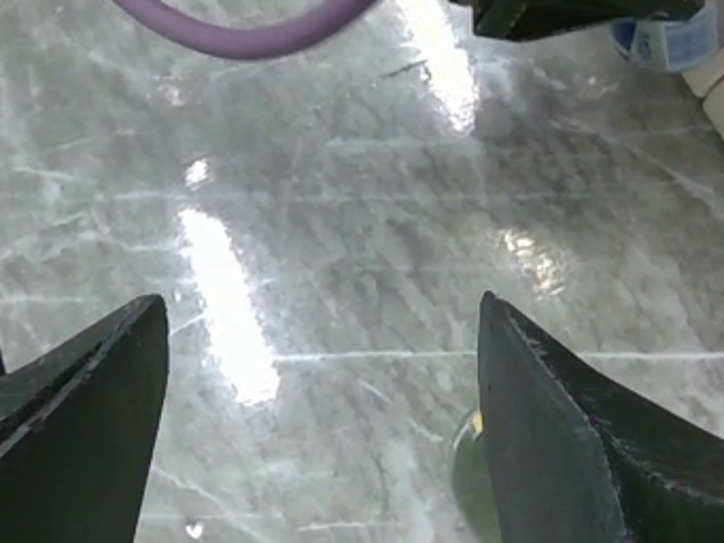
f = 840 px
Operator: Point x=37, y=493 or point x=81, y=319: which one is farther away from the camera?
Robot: Point x=81, y=319.
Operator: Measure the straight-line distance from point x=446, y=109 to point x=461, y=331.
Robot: About 11.1 cm.
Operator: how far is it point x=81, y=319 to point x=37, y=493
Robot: About 35.0 cm.
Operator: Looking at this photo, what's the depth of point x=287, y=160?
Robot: About 42.2 cm.
